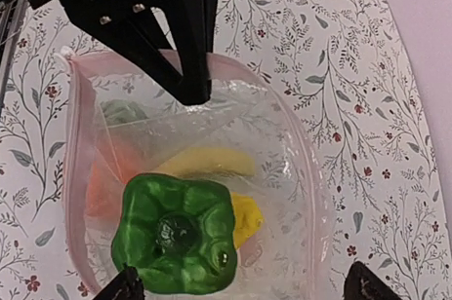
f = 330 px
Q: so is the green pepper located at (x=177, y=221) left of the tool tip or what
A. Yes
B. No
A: A.
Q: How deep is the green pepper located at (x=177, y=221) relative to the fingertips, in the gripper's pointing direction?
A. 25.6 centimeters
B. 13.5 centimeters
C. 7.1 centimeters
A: C.
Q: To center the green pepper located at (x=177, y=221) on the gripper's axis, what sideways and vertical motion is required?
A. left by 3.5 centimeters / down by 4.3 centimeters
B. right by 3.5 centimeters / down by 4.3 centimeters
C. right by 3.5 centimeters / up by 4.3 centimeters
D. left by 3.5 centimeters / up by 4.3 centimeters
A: A.
